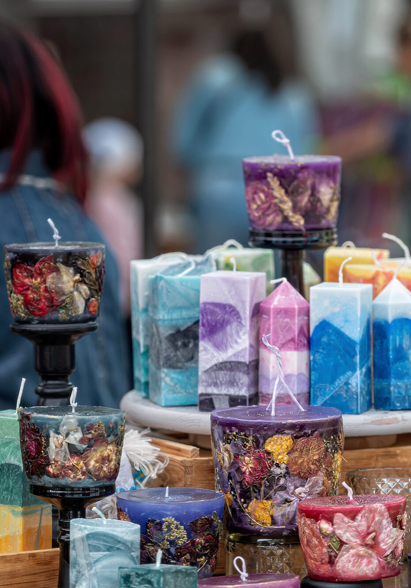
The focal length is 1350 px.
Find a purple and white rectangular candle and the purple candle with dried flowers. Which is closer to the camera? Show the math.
Purple and white rectangular candle: at (230, 338), depth ≈ 130.3 cm
Purple candle with dried flowers: at (274, 463), depth ≈ 115.3 cm
Comparison: 115.3 < 130.3
Answer: purple candle with dried flowers
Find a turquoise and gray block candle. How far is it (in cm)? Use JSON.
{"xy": [175, 331], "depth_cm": 135.0}
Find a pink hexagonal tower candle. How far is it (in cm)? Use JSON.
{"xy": [288, 343], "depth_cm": 129.9}
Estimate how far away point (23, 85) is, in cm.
181.6
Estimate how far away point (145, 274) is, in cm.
139.8
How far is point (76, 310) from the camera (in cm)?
127.9
